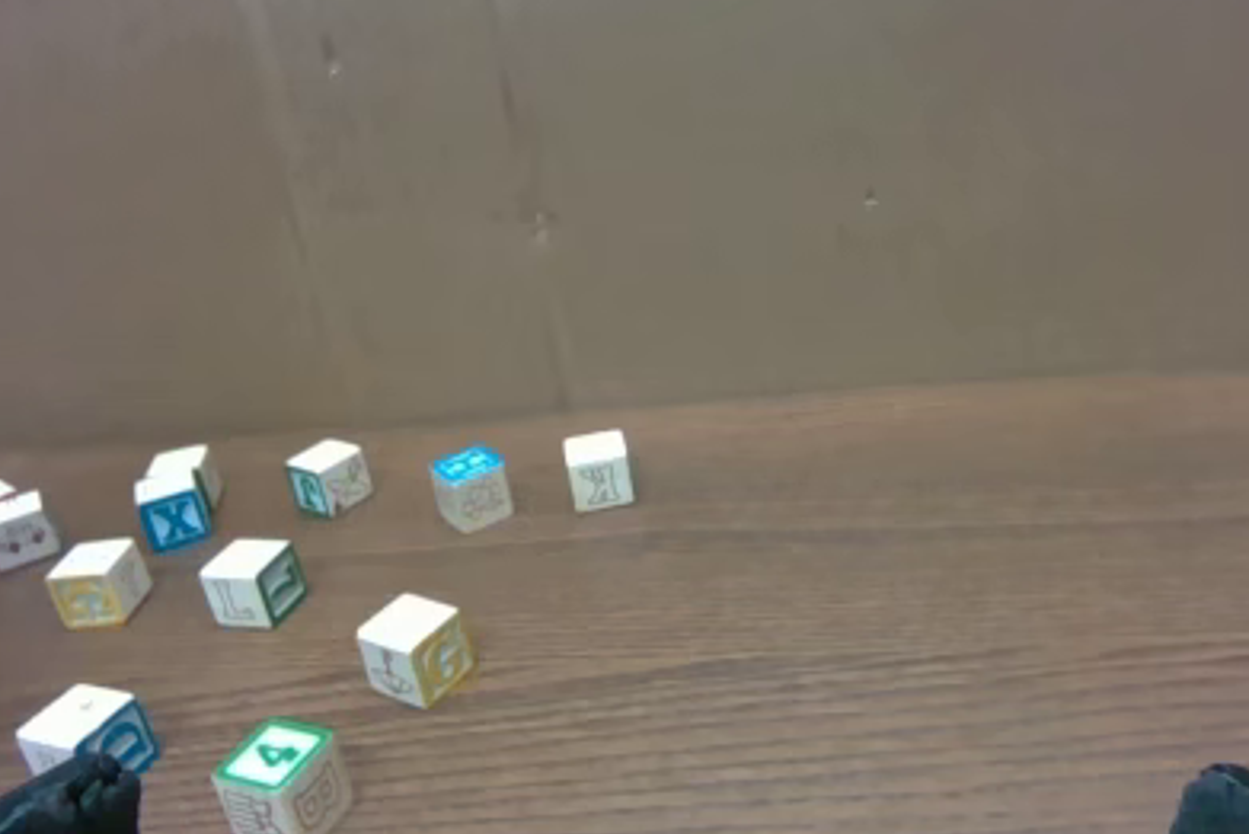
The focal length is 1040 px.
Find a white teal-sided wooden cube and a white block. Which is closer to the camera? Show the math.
White teal-sided wooden cube: at (282, 778), depth ≈ 33.5 cm
White block: at (416, 647), depth ≈ 39.5 cm
Compare the depths: 33.5 < 39.5
Closer: white teal-sided wooden cube
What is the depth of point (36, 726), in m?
0.377
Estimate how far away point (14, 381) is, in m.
0.706
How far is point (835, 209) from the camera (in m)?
0.585
